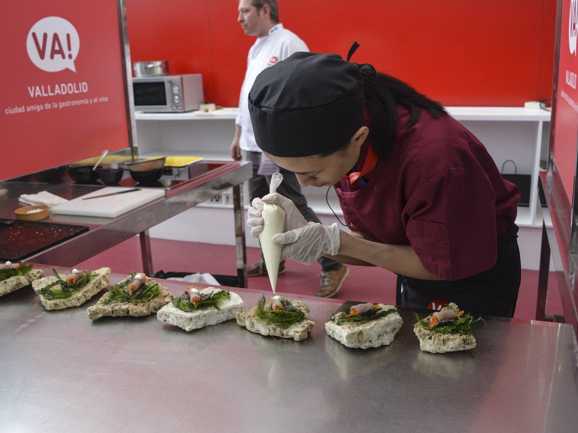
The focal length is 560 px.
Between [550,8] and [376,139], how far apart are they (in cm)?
327

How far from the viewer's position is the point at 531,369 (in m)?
1.17

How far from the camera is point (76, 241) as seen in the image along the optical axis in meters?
1.93

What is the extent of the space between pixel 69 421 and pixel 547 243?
6.91ft

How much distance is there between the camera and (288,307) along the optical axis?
1.41 m

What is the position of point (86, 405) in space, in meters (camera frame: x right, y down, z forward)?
(-0.40, 0.37, 1.11)

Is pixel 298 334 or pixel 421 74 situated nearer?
pixel 298 334

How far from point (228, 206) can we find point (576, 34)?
3.27m

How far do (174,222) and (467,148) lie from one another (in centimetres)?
388

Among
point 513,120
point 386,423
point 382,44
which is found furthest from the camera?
point 382,44

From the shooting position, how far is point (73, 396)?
114 cm

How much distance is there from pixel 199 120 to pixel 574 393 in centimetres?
447

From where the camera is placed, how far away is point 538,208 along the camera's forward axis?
159 inches

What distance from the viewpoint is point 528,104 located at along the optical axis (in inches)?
159

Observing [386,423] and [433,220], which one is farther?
[433,220]

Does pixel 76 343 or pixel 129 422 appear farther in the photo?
pixel 76 343

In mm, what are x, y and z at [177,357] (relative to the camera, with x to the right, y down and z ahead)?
(-253, 319, 1281)

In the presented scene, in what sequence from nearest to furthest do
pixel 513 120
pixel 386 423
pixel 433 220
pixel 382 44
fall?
pixel 386 423 → pixel 433 220 → pixel 513 120 → pixel 382 44

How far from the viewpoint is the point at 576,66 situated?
167 centimetres

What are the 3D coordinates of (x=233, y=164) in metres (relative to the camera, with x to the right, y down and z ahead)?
(-0.31, -0.29, 3.12)

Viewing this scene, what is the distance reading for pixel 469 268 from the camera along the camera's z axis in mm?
1351

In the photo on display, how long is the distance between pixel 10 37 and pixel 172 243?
9.02ft

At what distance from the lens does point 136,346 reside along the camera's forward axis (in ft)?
4.38
